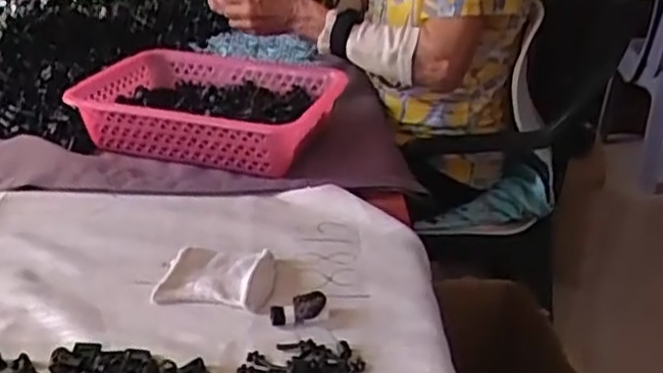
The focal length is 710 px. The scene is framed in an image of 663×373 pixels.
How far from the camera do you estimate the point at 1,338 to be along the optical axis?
0.548 meters

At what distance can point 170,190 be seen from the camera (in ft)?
2.367

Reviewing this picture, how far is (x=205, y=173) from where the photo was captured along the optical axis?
2.404ft

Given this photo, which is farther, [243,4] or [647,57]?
[647,57]

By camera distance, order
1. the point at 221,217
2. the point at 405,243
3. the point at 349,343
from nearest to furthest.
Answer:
the point at 349,343 < the point at 405,243 < the point at 221,217

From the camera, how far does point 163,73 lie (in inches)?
33.54

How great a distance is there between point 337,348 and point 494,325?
1.035 ft

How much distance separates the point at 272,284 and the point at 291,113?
0.222 metres

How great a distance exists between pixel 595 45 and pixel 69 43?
2.220ft

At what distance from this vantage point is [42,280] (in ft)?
1.996

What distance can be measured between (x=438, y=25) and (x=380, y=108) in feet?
0.569

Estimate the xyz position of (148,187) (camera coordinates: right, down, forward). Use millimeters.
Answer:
(-187, 1, 721)

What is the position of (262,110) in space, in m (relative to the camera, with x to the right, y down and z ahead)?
(-0.074, -0.081, 0.754)

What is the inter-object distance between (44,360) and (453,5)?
43.1cm

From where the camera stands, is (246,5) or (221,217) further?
(246,5)

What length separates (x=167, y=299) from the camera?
1.911 ft

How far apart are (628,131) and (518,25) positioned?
2.323 ft

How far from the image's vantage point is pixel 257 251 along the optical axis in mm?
632

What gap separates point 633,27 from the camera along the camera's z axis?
2.628ft

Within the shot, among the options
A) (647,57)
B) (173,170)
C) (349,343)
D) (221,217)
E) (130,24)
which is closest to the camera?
(349,343)

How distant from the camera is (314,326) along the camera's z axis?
1.801 ft

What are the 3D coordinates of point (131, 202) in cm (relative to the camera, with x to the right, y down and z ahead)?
(-20.0, 1.6, 70.4)

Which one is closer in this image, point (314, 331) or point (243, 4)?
point (314, 331)
